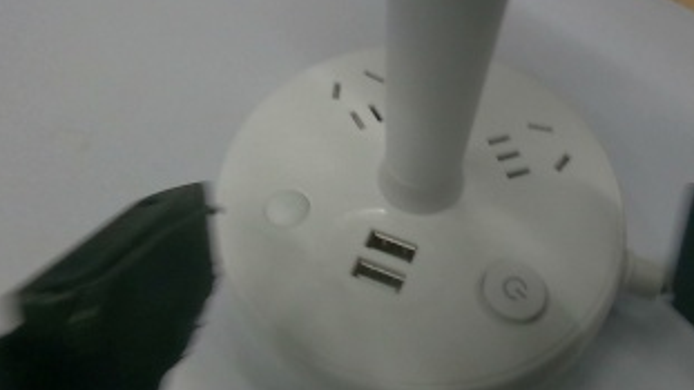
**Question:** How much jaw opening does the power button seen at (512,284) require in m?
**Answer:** about 0.016 meters

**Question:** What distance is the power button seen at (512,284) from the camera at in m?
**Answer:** about 0.120 meters

